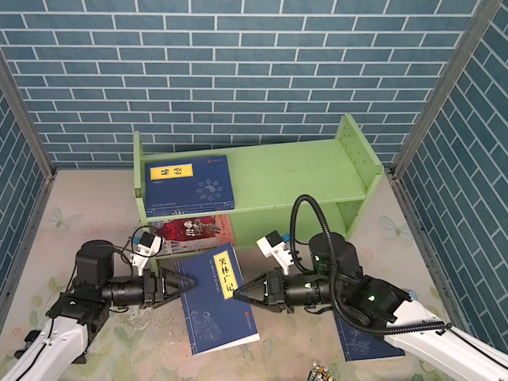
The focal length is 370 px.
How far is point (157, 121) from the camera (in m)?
1.139
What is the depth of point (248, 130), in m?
1.160
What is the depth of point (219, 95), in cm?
106.5
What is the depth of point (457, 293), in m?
0.993
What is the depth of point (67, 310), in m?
0.603
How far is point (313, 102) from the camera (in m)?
1.083
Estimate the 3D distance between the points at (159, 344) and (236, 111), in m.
0.687
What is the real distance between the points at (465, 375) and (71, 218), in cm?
101.3
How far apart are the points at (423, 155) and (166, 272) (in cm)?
92.7
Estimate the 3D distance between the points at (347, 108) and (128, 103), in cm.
65.4
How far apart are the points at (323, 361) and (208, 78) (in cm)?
78.8
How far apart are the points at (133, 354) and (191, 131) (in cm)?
67.2
